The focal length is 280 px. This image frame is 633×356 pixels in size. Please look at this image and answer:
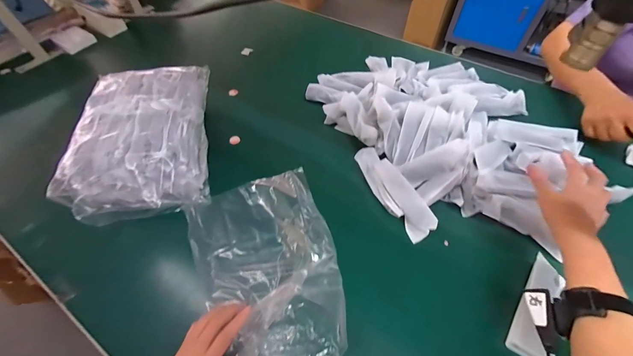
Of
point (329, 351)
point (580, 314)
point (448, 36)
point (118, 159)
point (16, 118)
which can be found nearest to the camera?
point (580, 314)

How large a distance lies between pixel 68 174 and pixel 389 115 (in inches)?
22.76

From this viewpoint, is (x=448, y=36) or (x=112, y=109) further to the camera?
(x=448, y=36)

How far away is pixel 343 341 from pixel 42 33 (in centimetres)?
114.7

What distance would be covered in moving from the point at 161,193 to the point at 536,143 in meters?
0.743

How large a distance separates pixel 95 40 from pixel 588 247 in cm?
127.3

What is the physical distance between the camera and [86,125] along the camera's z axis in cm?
49.2

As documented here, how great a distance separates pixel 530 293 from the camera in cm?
36.9

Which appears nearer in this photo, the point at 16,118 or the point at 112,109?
the point at 112,109

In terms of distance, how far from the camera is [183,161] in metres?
0.485

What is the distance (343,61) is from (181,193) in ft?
2.006

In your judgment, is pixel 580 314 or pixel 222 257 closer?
pixel 580 314

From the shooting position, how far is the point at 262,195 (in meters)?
0.550

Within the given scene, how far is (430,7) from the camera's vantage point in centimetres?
195.8

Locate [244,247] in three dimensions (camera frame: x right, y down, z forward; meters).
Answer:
(-0.129, 0.123, 0.494)

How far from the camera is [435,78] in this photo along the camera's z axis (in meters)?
0.706

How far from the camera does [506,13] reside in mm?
1685

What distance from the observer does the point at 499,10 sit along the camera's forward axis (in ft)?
5.595

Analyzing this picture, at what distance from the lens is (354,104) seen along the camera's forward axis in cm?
63.5

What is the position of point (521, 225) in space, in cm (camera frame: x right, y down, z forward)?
(36.5, 8.5, 49.6)

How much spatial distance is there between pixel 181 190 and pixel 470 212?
538 mm

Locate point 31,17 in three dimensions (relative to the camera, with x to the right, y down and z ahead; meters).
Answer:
(-0.827, -0.466, 0.807)

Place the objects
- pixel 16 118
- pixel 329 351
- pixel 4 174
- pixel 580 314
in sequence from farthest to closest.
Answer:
1. pixel 16 118
2. pixel 4 174
3. pixel 329 351
4. pixel 580 314
